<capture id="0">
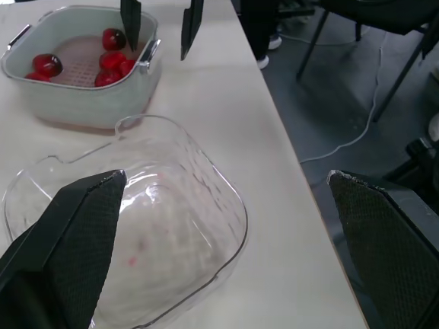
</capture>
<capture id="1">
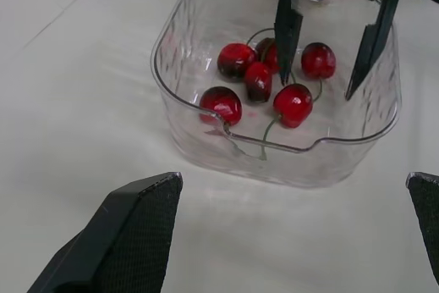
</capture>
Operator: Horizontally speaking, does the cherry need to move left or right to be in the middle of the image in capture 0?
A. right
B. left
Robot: A.
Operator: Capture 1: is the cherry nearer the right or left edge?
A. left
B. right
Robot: B.
